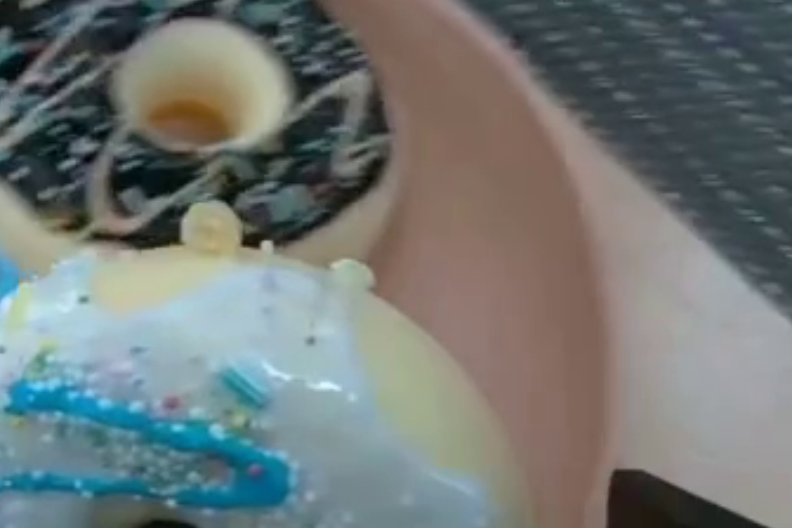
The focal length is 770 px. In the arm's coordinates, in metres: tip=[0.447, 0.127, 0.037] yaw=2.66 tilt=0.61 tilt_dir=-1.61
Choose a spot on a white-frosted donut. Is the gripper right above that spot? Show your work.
White-frosted donut: at (241, 482)
Going straight down, the gripper lands at: (435, 502)
Gap right in the image: about -0.014 m
Gap up in the image: about 0.001 m
Image right, in the arm's axes = (cos(yaw), sin(yaw)) = (cos(2.66), sin(2.66)) = (-0.886, 0.463)
Image up, in the arm's axes = (-sin(yaw), cos(yaw)) = (-0.463, -0.886)
Move = gap right * image right + gap up * image up = -0.014 * (-0.886, 0.463) + 0.001 * (-0.463, -0.886) = (0.012, -0.007) m
Target = tip + move = (0.447, 0.127) + (0.012, -0.007) = (0.459, 0.120) m
Distance to move = sqrt(0.012^2 + (-0.007)^2) = 0.014 m
Lined up (within 0.02 m)? 0.014 < 0.02, so yes
